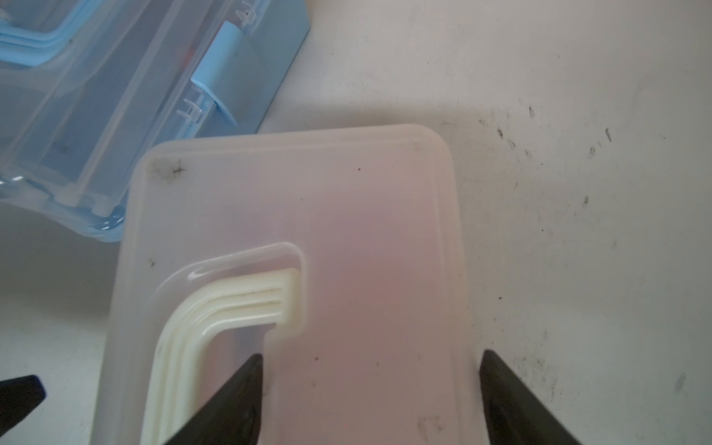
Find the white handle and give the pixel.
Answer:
(179, 336)

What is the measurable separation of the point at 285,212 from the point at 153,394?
0.08 m

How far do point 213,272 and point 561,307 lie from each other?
25.1cm

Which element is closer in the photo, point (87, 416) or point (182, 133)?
point (182, 133)

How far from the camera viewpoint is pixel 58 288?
238 millimetres

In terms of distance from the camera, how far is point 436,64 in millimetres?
267

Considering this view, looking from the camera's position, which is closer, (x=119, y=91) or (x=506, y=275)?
(x=119, y=91)

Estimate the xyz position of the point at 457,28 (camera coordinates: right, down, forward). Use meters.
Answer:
(0.108, -0.191, 0.276)

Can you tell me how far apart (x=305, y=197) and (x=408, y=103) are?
0.627 ft

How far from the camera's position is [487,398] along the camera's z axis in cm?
8.9

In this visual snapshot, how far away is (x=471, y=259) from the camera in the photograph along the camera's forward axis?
0.22m

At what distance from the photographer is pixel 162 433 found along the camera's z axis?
0.09 m

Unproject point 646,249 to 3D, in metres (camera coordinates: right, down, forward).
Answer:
(0.245, 0.022, 0.214)

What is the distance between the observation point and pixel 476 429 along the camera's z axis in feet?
0.31

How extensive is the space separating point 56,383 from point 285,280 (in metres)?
0.27

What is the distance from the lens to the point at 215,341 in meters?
0.11

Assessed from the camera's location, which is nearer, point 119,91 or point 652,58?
point 119,91

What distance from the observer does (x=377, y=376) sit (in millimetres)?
97
